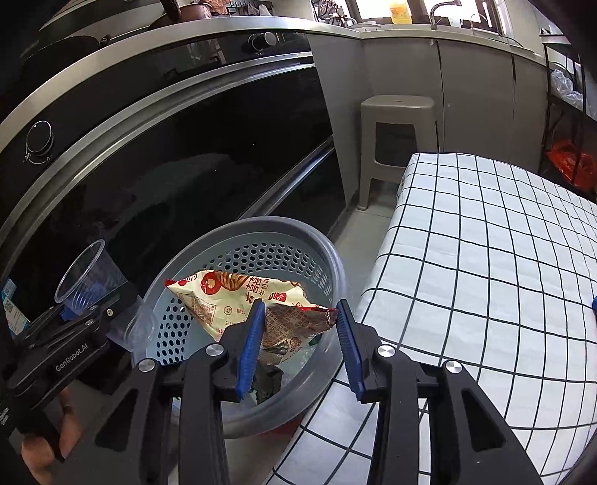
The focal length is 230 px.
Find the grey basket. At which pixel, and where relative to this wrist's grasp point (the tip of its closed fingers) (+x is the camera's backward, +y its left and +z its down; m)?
[261,239], offset (-0.185, 0.054, -0.058)

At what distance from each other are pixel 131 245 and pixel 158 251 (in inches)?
2.07

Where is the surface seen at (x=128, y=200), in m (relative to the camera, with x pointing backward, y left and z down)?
(-0.260, 0.251, -0.079)

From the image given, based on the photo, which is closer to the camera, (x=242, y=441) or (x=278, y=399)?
(x=278, y=399)

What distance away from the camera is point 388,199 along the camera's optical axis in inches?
38.77

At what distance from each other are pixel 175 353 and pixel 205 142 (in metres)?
0.339

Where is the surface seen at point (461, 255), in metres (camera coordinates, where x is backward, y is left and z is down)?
(-0.204, -0.175, 0.001)

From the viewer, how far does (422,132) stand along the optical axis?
2.047ft

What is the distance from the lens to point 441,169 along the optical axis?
0.320 meters

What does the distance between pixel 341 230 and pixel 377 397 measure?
887mm

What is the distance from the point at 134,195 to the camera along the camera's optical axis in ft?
0.877

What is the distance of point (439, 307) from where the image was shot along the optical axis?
0.176 meters

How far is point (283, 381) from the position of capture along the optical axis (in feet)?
1.183

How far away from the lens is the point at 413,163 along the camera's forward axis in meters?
0.361

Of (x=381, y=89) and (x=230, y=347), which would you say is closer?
(x=230, y=347)

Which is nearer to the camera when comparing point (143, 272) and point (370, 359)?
point (370, 359)

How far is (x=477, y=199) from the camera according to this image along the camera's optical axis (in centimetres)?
25.1

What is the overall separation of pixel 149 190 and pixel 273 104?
1.073ft
